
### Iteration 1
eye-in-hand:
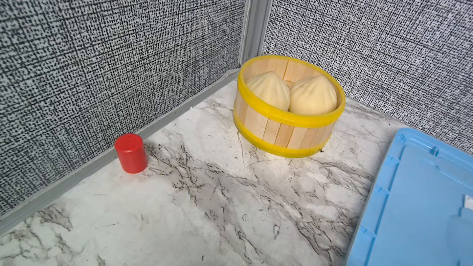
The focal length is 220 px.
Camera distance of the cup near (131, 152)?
24.4 centimeters

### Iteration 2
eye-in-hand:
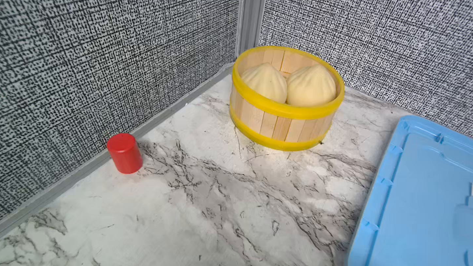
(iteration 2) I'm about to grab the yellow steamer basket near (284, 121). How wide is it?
14.3 centimeters
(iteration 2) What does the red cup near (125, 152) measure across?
3.0 centimeters
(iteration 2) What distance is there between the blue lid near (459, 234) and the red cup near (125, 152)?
38.5 centimeters
